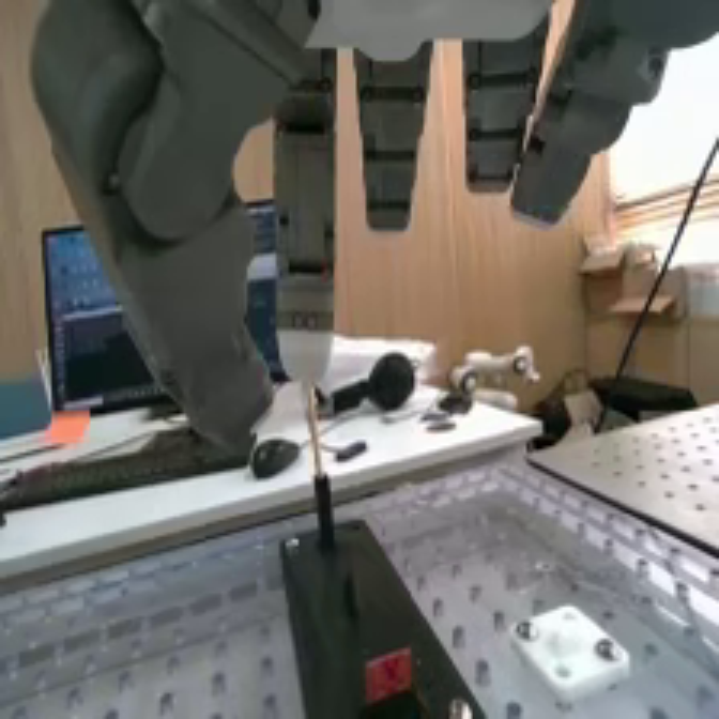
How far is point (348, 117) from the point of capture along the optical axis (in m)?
2.576

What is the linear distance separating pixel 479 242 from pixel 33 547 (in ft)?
8.932

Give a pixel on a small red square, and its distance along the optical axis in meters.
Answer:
(389, 675), 0.183 meters

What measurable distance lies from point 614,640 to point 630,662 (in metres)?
0.013

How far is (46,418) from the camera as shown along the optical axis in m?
2.183

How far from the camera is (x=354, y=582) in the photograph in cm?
27.3

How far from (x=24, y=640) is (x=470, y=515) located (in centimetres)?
31.9

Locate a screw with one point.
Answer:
[460, 707]

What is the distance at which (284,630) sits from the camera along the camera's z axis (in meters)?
0.257

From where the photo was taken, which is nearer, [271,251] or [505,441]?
[505,441]

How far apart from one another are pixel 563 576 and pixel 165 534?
1.803 feet

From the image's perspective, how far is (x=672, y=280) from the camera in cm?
265.3

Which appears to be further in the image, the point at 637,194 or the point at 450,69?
the point at 637,194

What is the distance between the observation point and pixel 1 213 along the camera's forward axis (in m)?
2.349

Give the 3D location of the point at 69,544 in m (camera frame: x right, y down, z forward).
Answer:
(-0.400, 0.190, 0.591)

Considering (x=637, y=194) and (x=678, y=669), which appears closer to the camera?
(x=678, y=669)

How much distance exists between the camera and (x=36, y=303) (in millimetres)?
2395

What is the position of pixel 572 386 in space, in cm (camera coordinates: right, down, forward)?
(152.0, 15.8, 319.2)

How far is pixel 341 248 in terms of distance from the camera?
260.3cm
